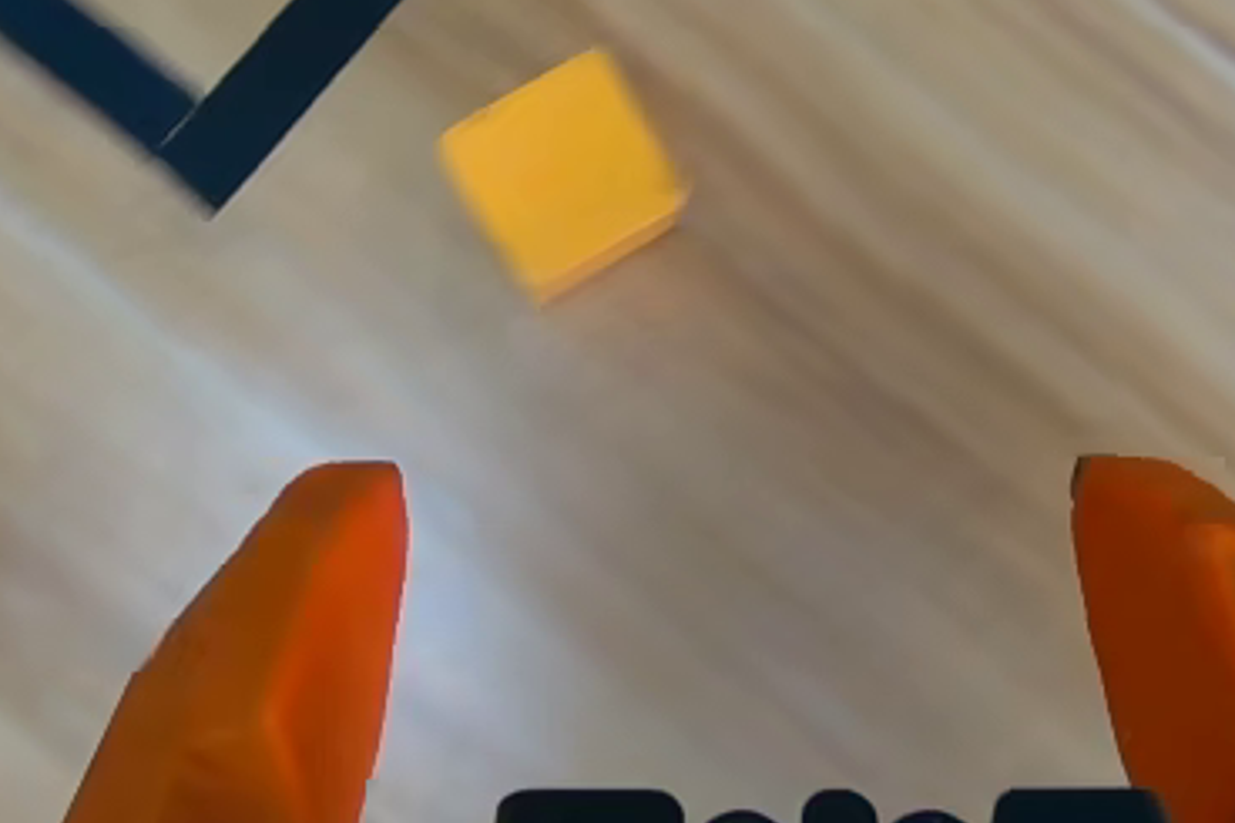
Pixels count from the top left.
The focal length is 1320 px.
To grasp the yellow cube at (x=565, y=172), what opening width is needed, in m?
0.042 meters

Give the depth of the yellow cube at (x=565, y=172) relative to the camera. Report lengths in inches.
10.9 inches

